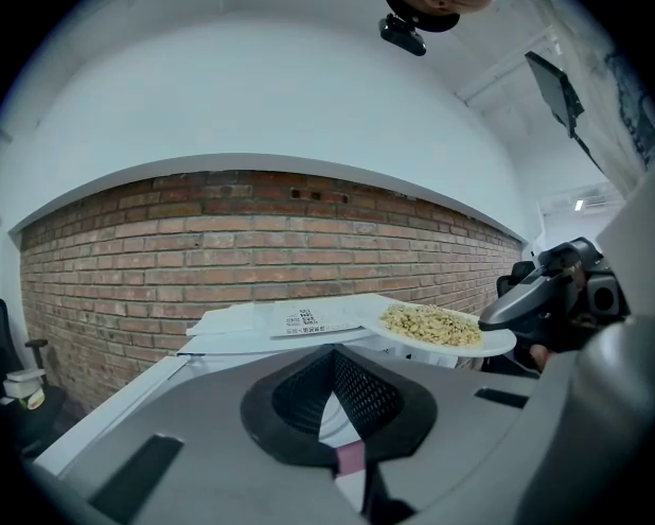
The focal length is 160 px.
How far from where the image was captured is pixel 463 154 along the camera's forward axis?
0.70 metres

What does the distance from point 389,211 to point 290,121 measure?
52.6cm

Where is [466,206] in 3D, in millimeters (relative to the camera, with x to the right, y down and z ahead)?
(765, -315, 689)

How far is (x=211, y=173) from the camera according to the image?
0.47m

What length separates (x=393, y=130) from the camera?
52.6 centimetres

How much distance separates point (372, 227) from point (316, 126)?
431 millimetres

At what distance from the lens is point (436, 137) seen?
2.005 ft

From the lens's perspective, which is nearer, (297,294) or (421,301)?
(297,294)

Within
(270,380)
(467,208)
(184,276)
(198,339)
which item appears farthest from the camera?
(467,208)

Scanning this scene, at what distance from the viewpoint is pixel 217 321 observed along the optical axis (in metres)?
0.24

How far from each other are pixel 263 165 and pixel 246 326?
0.48 metres

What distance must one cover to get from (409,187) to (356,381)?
711 mm

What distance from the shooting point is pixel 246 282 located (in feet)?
1.66

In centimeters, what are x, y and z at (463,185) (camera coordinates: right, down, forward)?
(74.5, -43.2, 67.2)

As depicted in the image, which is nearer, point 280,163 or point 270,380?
point 270,380

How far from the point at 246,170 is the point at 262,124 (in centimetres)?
17.6

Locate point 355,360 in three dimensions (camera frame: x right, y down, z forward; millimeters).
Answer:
(16, 55, 81)

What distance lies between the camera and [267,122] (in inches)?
15.47

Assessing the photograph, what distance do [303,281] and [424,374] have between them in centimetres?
51.7

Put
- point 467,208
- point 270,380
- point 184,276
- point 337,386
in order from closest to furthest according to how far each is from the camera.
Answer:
point 270,380 < point 337,386 < point 184,276 < point 467,208

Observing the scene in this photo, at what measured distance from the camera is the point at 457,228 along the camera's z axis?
2.763 feet

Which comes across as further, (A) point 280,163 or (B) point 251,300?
(B) point 251,300

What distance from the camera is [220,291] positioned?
1.571 ft
